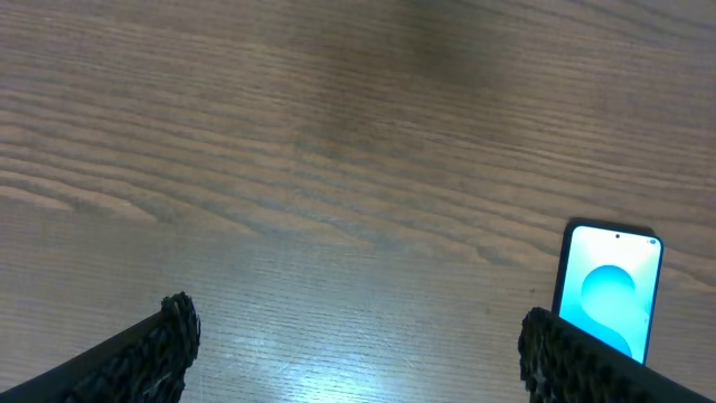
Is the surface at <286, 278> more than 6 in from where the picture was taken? yep
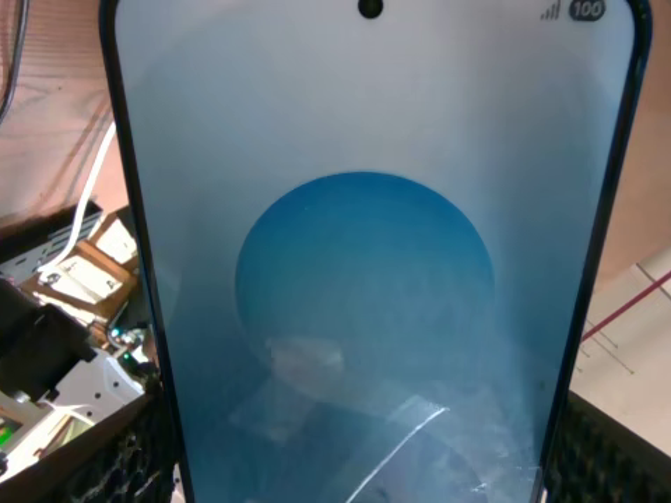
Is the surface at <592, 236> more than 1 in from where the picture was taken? yep
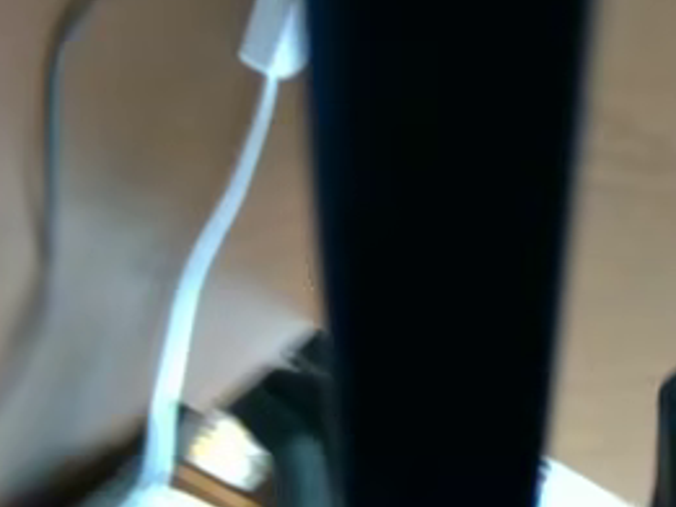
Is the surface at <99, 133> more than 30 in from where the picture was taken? nope
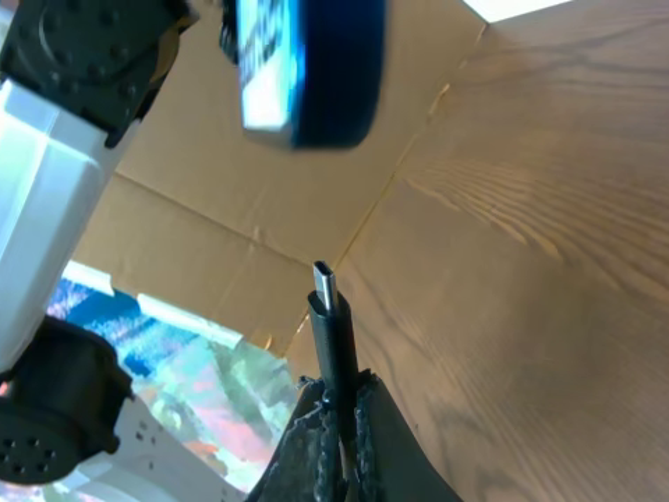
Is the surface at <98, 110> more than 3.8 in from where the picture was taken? yep
